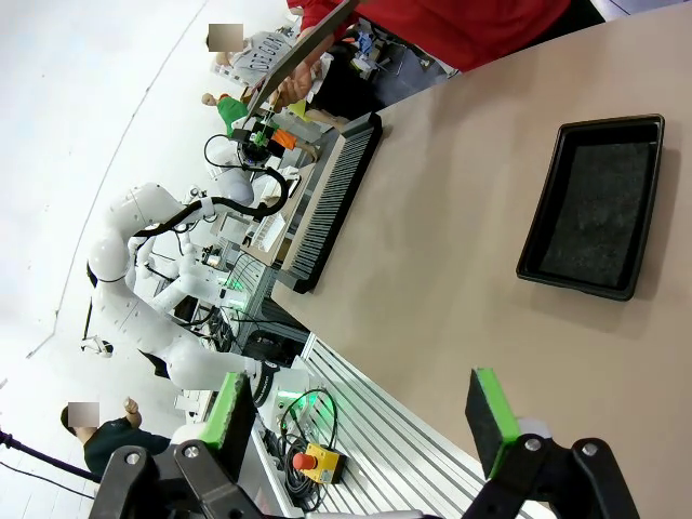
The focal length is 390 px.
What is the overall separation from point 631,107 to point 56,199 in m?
5.763

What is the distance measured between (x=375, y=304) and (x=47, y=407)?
424.8cm

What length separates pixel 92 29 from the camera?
376.9cm

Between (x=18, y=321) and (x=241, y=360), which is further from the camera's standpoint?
(x=18, y=321)

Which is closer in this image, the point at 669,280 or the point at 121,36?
the point at 669,280

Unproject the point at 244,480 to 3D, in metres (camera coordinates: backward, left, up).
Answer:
(-1.063, 0.322, -0.666)

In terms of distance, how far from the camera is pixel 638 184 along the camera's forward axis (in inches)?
11.53

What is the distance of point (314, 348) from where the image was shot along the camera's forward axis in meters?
1.144

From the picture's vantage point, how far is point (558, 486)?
0.083 m

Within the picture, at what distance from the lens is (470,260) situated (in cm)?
49.2

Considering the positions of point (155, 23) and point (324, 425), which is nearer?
point (324, 425)

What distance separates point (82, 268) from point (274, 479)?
501.9 cm

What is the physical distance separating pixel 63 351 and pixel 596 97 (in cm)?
573.3

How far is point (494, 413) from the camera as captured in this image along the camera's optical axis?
0.104 metres

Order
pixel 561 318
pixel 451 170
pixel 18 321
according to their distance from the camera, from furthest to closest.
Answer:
1. pixel 18 321
2. pixel 451 170
3. pixel 561 318

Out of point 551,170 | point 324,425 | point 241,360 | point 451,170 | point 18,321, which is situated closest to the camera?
point 551,170

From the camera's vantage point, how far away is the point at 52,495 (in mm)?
2130

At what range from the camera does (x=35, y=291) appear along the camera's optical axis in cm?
421.6

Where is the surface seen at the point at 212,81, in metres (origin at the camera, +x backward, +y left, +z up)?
(-4.668, 1.841, 2.526)

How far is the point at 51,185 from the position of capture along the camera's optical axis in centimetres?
407.9

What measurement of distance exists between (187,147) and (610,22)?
5.245m

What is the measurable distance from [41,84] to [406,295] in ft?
19.088

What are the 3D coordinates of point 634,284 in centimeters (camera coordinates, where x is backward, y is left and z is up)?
(-25.8, -23.4, -1.4)
